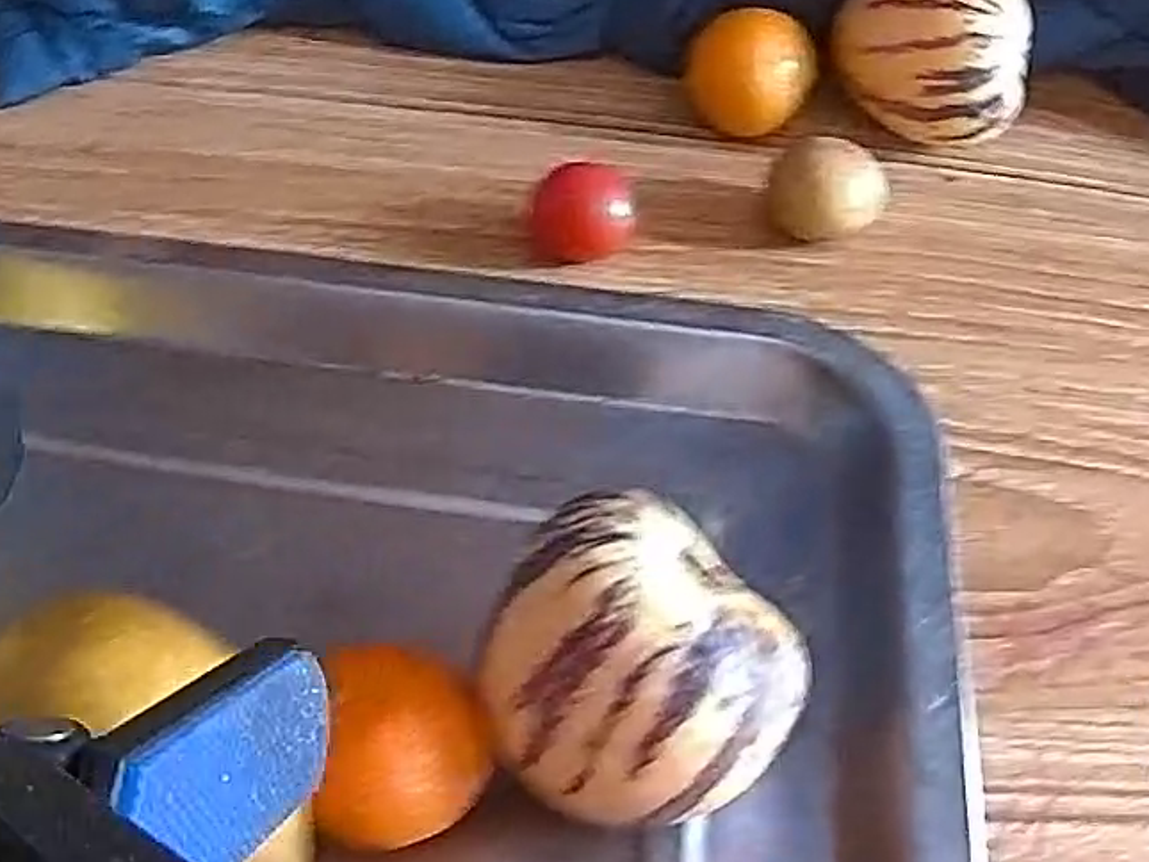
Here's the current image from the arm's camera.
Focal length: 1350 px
### width of the striped yellow melon located at (645, 683) (centimeters)?
4.8 cm wide.

### I'd like the distance from the camera to the striped yellow melon located at (645, 683). (Unit: centimeters)
The striped yellow melon located at (645, 683) sits about 18.7 cm away.

### Distance between the striped yellow melon located at (645, 683) and the steel tray located at (269, 442) please
(Unit: centimeters)
I'd say 11.5 cm.

### Compare the steel tray with the orange located at (407, 764): which one is closer to the camera?
The orange is closest.

